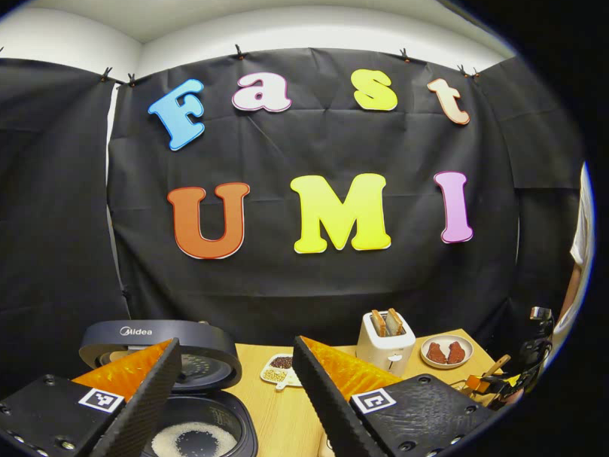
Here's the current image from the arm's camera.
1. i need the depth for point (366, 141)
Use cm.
78.3 cm
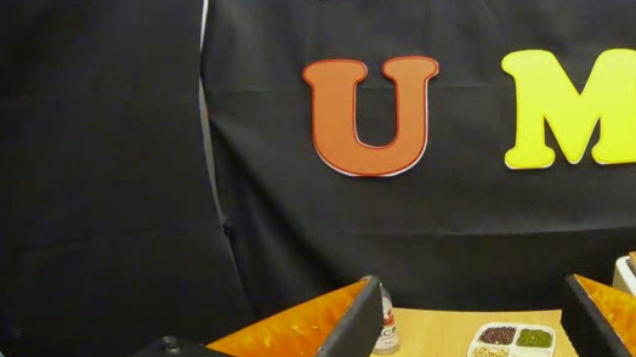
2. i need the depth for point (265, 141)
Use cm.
92.4 cm
